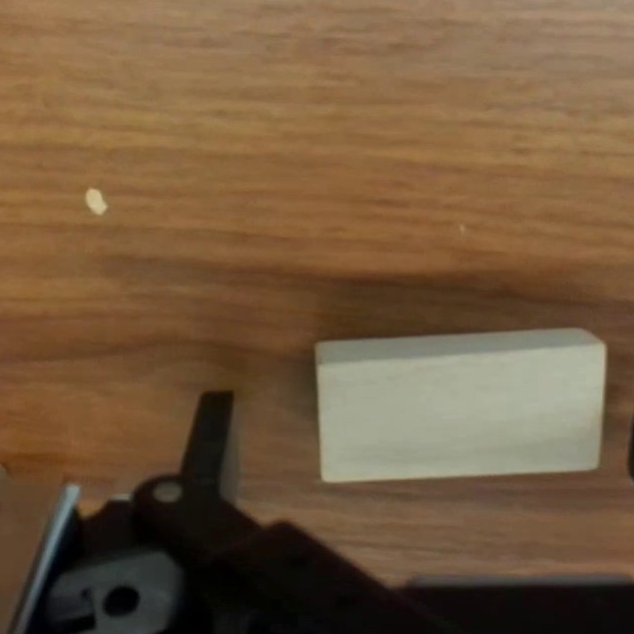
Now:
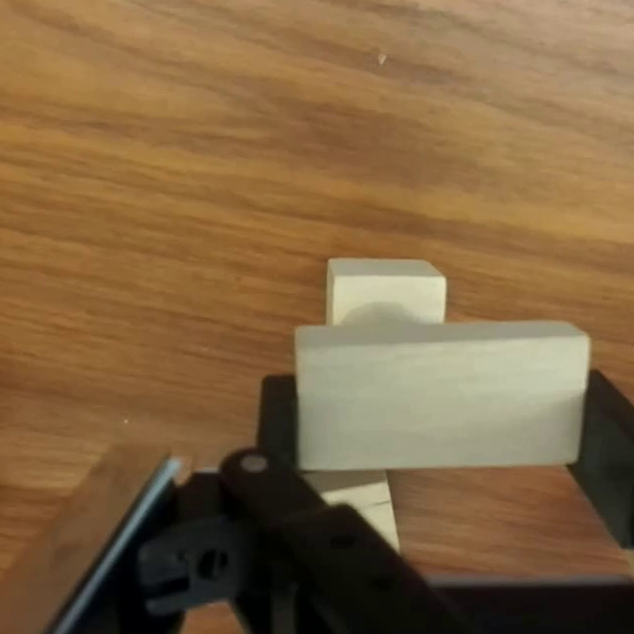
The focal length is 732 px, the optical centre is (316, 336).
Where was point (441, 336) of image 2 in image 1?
moved
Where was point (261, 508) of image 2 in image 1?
on the gripper
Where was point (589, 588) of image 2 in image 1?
on the gripper
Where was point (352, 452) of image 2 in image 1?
moved
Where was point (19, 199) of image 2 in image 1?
hidden
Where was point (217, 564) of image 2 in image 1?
on the gripper
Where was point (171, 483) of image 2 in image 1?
on the gripper
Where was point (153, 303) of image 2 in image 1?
out of view
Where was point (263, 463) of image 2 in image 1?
on the gripper
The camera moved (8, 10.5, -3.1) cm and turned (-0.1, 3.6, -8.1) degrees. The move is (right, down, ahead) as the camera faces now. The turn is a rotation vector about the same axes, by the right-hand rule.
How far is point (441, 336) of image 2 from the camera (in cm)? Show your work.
Same point in image 1: it moved, so can't triangulate
Depth by eye ≈ 15.2 cm
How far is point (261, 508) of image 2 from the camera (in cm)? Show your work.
Same point in image 1: it moves with the camera, so can't triangulate
Depth by eye ≈ 10.7 cm
